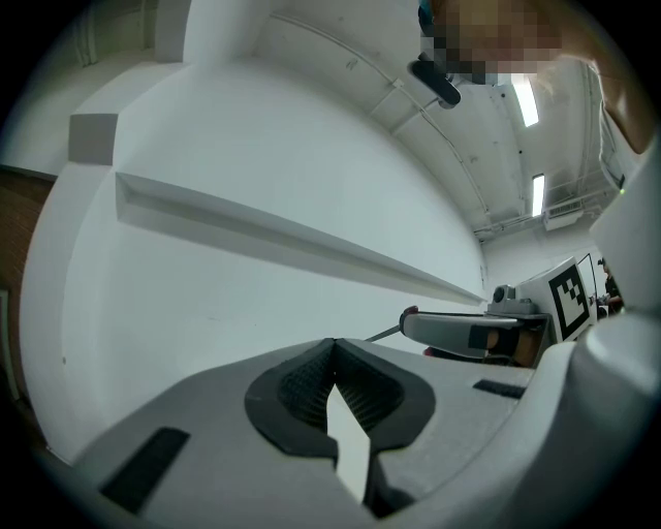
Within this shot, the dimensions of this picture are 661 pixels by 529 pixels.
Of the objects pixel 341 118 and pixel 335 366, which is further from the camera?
pixel 341 118

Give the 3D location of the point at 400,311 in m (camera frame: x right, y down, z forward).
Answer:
(0.522, 0.373, 1.111)

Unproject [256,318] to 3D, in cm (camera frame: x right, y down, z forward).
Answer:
(-33.0, 24.5, 62.3)

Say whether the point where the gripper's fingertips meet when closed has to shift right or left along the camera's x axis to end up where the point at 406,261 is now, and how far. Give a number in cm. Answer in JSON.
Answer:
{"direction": "right", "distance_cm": 50.0}

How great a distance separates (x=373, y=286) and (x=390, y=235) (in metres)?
0.36

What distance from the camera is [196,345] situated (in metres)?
0.47

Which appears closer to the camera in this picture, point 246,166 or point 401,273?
point 246,166

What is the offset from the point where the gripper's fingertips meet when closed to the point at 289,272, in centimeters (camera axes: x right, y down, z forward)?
(-21.4, -0.8, 63.3)

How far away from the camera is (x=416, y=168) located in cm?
161.0

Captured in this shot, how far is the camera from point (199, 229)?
1.834 ft

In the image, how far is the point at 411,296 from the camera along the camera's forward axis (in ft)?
4.01

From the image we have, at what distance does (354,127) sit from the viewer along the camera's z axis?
1.09m

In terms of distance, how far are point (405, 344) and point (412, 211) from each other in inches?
43.80

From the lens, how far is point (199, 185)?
1.473ft

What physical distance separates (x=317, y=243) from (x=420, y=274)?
35.92 inches

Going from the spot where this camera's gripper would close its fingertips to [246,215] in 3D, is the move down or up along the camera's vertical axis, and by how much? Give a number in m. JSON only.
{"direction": "up", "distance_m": 0.258}

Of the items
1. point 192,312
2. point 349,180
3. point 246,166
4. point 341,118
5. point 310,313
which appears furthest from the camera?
point 341,118

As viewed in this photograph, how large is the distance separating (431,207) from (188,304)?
2151 millimetres

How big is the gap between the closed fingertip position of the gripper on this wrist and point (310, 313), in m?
0.69

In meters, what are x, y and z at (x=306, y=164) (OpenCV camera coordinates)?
(-0.134, -0.511, 0.728)

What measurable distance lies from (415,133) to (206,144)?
216.2cm

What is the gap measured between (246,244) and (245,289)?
0.678 feet

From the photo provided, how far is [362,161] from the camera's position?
997 mm

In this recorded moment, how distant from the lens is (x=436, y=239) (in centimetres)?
140.9

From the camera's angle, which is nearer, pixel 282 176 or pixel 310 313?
pixel 282 176

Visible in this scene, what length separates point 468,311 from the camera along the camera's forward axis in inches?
82.87

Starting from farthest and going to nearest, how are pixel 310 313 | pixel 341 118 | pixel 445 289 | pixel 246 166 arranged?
pixel 445 289 > pixel 341 118 > pixel 310 313 > pixel 246 166
